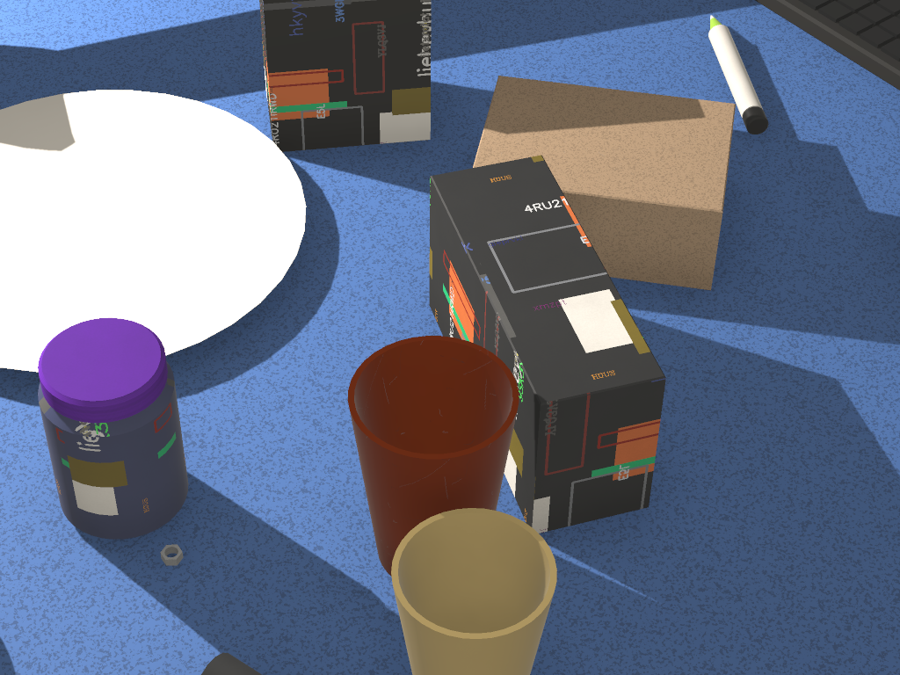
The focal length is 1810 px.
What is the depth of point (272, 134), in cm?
115.5
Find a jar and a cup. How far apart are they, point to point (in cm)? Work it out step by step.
Jar: at (112, 428), depth ≈ 86.6 cm
Cup: at (473, 593), depth ≈ 85.7 cm
Offset in the image plane ≈ 18.9 cm
Depth offset = 86.6 - 85.7 = 0.9 cm
Straight-line distance = √(offset in the image plane² + depth offset²) = √(18.9² + 0.9²) = 18.9 cm
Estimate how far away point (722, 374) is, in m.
1.016
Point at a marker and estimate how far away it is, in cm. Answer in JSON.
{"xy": [737, 78], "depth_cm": 119.4}
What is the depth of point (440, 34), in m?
1.250
